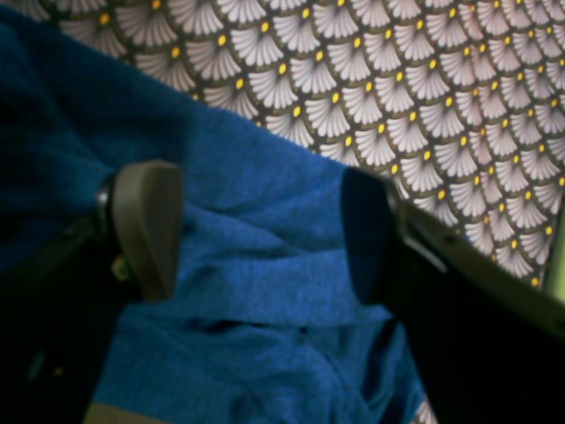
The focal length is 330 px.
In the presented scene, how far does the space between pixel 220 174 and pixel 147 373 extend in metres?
0.107

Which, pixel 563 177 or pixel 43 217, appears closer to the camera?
pixel 43 217

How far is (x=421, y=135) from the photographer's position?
22.5 centimetres

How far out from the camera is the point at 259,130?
0.184 meters

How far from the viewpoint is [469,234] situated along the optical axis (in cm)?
23.1

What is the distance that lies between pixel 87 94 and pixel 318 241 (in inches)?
5.63

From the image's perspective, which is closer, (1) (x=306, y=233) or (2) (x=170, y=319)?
(2) (x=170, y=319)

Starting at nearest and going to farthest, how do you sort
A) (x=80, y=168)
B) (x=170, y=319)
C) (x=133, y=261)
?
(x=133, y=261), (x=80, y=168), (x=170, y=319)

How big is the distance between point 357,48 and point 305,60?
0.038m

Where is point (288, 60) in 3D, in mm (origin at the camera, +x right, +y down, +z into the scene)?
(3, -89, 194)

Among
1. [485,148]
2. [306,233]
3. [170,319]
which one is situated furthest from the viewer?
[485,148]

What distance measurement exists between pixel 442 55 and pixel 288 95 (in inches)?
4.73

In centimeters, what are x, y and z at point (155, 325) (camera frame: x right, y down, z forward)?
(-6.3, 5.6, 15.9)

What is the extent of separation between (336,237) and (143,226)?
13.8 cm

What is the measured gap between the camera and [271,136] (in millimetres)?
186

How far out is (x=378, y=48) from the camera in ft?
0.706

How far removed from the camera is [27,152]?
0.431ft

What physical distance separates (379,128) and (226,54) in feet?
0.345

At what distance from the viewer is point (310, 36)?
19.9 cm

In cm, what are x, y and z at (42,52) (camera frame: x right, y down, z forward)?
(-11.1, -7.4, 14.4)

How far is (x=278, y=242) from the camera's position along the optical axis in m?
0.176

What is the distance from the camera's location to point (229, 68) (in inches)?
7.15

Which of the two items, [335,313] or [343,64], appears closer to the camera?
[335,313]
